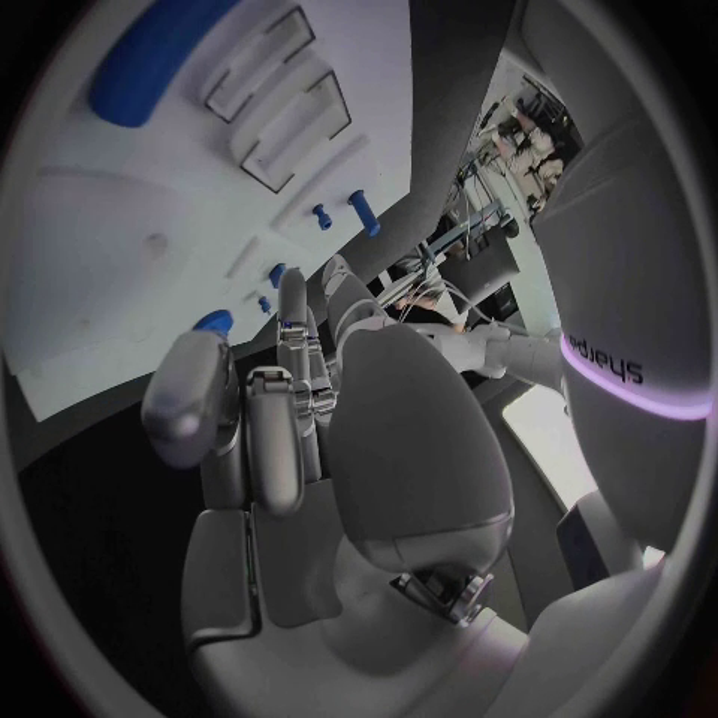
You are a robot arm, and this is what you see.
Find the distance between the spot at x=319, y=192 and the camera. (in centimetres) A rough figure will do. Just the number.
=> 16
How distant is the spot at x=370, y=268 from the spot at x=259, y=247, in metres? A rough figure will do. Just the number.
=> 0.40
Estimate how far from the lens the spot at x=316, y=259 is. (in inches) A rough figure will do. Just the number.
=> 12
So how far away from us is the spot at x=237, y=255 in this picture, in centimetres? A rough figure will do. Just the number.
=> 17
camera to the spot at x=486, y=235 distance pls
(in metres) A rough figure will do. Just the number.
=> 1.15
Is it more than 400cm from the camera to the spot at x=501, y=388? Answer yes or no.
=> no
